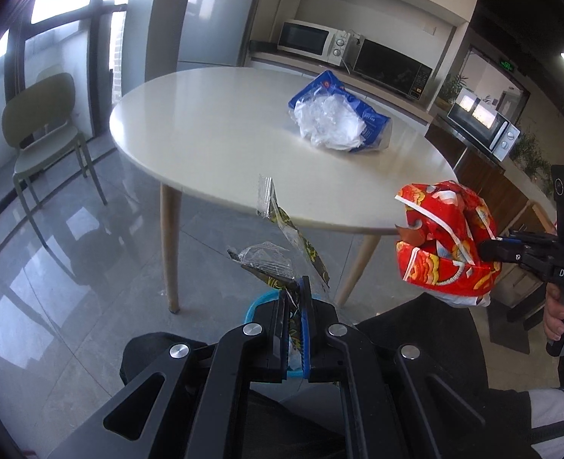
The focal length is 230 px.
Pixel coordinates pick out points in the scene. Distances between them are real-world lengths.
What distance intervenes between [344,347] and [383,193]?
0.734 ft

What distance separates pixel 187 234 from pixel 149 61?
1304mm

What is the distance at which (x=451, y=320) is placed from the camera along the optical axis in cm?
34.6

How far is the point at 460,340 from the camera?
303 millimetres

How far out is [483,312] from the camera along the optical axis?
1.079m

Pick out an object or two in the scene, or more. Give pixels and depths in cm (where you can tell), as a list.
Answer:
- blue snack bag (366, 114): 28.8 cm
- round white table (222, 137): 26.5 cm
- green chair (39, 129)

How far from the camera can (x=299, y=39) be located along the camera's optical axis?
3.655 ft

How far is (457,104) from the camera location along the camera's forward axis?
0.950 meters

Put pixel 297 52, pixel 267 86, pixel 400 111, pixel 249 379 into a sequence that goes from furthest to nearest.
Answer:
pixel 297 52 → pixel 400 111 → pixel 267 86 → pixel 249 379

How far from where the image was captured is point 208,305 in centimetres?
84.3

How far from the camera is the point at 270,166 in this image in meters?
0.238

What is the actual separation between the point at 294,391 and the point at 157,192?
1194mm

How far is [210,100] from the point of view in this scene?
0.362 meters

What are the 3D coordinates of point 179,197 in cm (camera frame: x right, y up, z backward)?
(-21.3, 6.6, -44.9)

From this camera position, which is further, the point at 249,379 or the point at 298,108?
the point at 298,108

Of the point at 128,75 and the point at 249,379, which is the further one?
the point at 128,75

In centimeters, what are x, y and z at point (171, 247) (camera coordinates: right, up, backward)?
(-26.9, -4.3, -52.5)

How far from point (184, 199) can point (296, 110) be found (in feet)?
3.523
